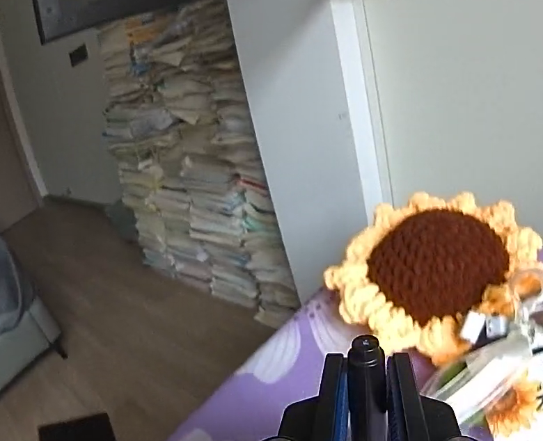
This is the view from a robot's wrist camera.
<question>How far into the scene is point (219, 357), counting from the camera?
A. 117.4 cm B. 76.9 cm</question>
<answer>A</answer>
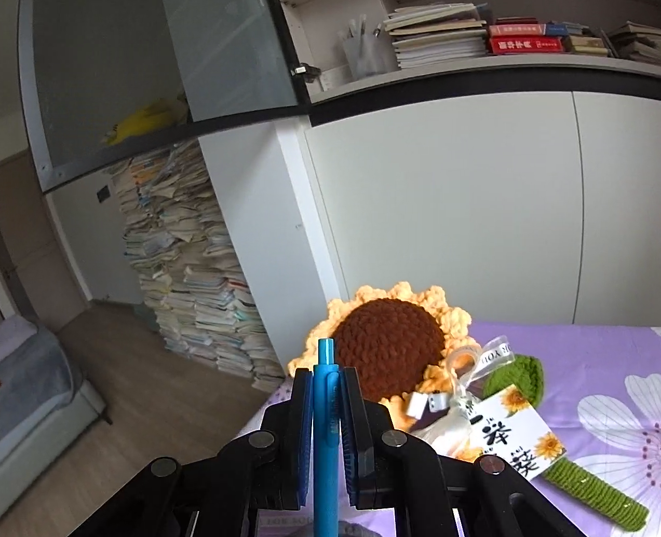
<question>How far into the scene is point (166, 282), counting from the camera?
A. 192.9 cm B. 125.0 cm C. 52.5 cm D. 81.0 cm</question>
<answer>B</answer>
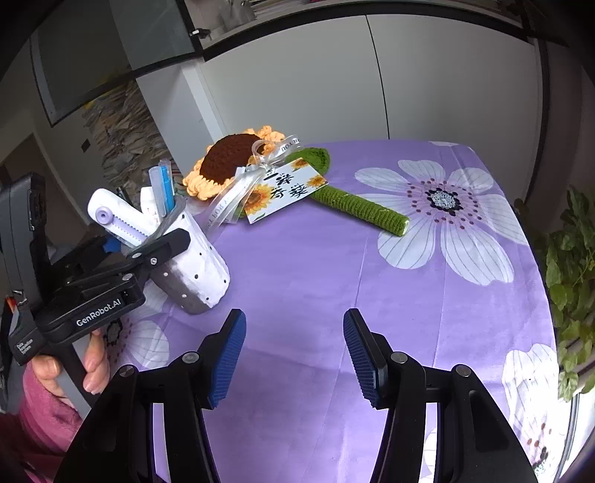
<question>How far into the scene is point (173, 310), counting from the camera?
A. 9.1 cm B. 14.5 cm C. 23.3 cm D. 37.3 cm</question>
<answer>C</answer>
